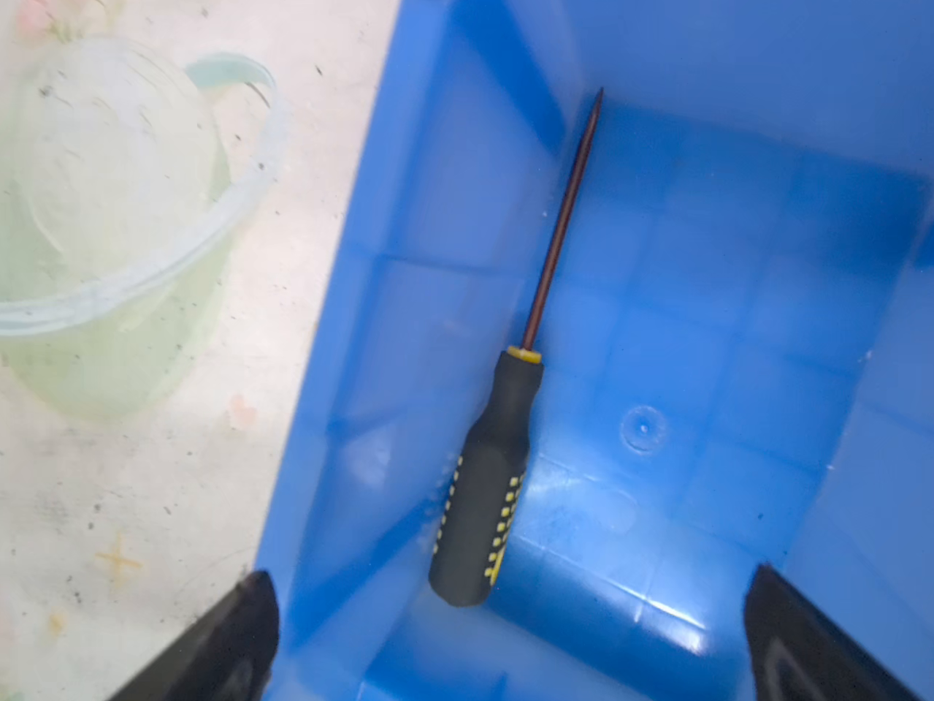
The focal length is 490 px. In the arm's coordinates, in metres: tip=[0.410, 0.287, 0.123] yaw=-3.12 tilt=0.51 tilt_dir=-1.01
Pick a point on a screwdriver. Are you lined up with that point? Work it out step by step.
Screwdriver: pixel (490, 474)
Spot straight below the gripper: (593, 425)
Error right in the picture: about -0.035 m
Error up in the picture: about -0.013 m
Picture right, in the arm's axes = (cos(yaw), sin(yaw)) = (cos(-3.12), sin(-3.12)) = (-1.000, -0.022)
Picture up, in the arm's axes = (-sin(yaw), cos(yaw)) = (0.022, -1.000)
Move = error right * picture right + error up * picture up = -0.035 * (-1.000, -0.022) + (-0.013) * (0.022, -1.000) = (0.035, 0.014) m
Goal = tip + move = (0.410, 0.287) + (0.035, 0.014) = (0.445, 0.301) m
Length of the move = sqrt(0.035^2 + 0.014^2) = 0.038 m
Lined up (within 0.02 m)? 0.038 >= 0.02, so no
